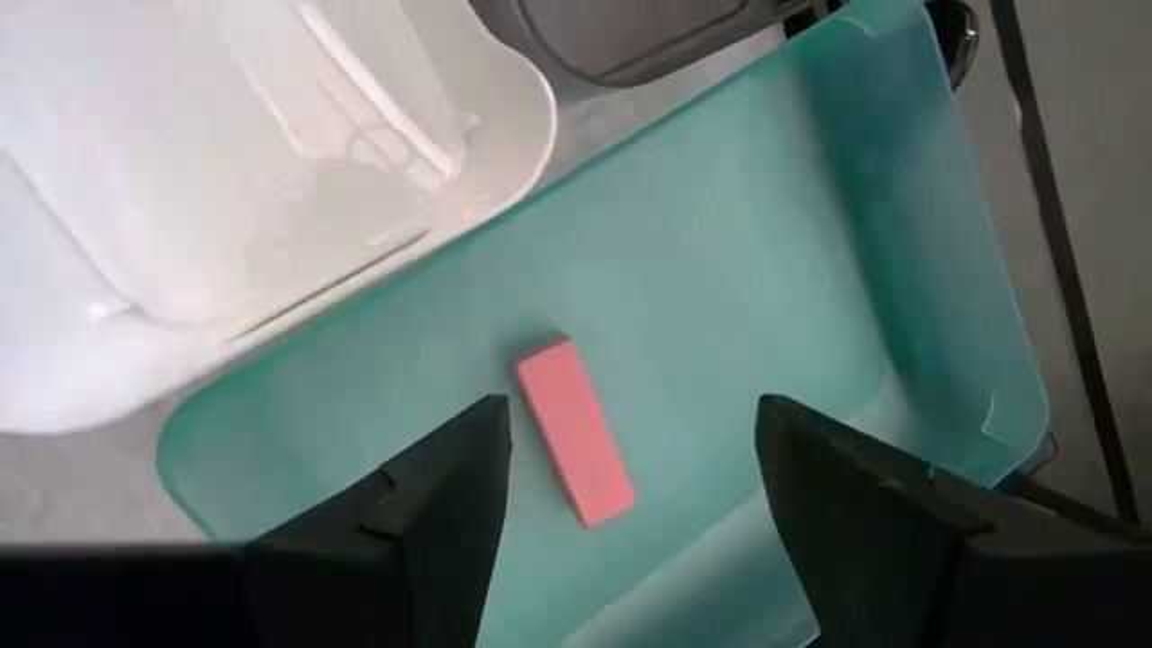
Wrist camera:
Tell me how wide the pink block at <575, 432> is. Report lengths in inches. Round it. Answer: Looks like 1 in.
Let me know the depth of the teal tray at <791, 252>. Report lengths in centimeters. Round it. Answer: That's 26 cm.
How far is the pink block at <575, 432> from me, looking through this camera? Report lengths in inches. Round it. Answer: About 9 in.
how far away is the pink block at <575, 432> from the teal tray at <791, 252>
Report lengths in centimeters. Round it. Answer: It comes to 12 cm.
